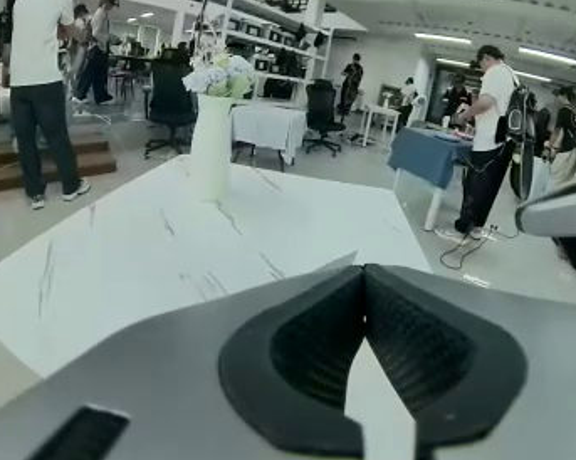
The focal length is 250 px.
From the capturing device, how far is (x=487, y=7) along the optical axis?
6.226 feet

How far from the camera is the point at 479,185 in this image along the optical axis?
1525 mm

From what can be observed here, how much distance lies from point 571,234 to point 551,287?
6.965ft

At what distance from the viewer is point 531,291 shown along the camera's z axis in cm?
132.1

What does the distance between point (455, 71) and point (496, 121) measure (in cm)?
347.4

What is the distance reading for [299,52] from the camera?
304.4 cm

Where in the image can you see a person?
(39, 86)

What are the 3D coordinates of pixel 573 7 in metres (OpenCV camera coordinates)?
(3.611, -2.641, 1.009)

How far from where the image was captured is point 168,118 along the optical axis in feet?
8.185

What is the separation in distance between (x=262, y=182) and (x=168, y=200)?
0.839ft

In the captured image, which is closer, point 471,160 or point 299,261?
point 299,261

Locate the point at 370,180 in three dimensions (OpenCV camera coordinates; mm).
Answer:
(964, -564, 2870)

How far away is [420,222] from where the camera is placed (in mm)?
2097

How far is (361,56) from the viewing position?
394.7cm

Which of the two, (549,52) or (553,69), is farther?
(553,69)

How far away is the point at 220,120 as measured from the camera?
524mm

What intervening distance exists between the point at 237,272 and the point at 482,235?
2.352 metres

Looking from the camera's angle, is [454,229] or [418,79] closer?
[454,229]
